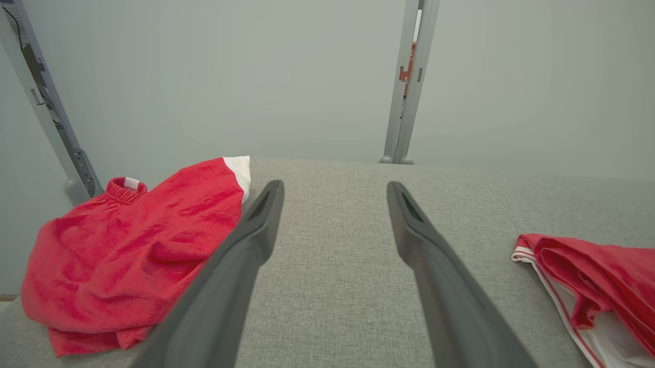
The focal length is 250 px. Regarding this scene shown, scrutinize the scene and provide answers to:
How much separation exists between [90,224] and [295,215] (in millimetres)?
218

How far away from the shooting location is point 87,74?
0.674 m

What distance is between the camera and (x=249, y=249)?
7.5cm

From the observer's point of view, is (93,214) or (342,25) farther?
(342,25)

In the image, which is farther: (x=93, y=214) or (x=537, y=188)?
(x=537, y=188)

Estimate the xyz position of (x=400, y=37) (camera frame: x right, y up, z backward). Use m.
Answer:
(0.184, 0.349, -0.619)

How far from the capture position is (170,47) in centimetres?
64.1

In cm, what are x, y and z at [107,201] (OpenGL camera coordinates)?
(-26.9, -3.1, -29.5)

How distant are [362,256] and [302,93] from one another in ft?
1.803

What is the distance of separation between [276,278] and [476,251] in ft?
0.685

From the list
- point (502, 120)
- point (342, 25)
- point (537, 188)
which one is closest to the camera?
point (537, 188)

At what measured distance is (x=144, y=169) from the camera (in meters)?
0.826

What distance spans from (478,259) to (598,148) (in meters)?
0.874

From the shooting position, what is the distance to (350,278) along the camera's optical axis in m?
0.231

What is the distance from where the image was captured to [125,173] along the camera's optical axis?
2.725 ft

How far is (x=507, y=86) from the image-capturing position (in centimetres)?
66.6

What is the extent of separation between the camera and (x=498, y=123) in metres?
0.717

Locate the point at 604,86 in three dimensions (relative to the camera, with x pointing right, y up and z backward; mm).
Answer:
(775, 253, -653)

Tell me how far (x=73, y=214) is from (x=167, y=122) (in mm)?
562

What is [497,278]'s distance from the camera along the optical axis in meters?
0.232

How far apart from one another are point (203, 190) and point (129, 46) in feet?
2.133

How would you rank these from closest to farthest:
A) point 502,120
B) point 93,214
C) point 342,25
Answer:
1. point 93,214
2. point 342,25
3. point 502,120

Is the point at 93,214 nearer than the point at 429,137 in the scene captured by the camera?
Yes
